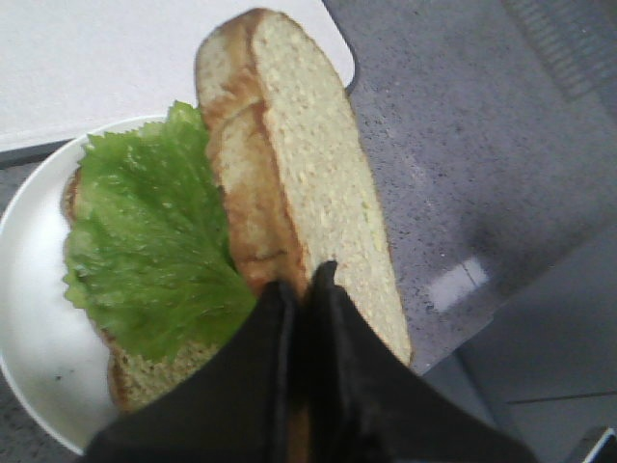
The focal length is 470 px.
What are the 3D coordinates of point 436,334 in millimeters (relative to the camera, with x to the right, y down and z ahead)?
(85, 83, 319)

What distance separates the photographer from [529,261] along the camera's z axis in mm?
395

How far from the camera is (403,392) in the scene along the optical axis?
0.073 metres

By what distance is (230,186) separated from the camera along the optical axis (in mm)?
118

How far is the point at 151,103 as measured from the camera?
0.282m

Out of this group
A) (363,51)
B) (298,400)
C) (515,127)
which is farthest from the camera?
(515,127)

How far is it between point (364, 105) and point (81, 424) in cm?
28.6

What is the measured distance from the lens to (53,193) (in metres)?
0.232

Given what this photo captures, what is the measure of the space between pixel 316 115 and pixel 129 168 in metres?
0.120

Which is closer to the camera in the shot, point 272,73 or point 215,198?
point 272,73

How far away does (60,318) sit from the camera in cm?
21.7

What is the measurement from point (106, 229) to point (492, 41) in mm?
457

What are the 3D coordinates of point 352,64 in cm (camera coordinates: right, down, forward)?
(3.4, -11.7, 38.1)

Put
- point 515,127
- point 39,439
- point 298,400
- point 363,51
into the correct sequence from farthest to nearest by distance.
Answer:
point 515,127, point 363,51, point 39,439, point 298,400

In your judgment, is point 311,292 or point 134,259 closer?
point 311,292

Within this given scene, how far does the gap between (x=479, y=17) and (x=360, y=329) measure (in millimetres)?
520

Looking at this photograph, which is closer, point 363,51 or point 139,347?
point 139,347

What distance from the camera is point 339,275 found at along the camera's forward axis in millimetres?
139

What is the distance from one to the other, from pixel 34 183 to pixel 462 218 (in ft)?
0.967

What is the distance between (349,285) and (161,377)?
10.6 centimetres

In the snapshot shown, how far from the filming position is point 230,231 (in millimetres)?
119

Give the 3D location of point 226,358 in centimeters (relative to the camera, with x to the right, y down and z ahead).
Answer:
(-1.5, 2.6, 8.3)

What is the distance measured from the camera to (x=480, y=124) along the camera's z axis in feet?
1.448
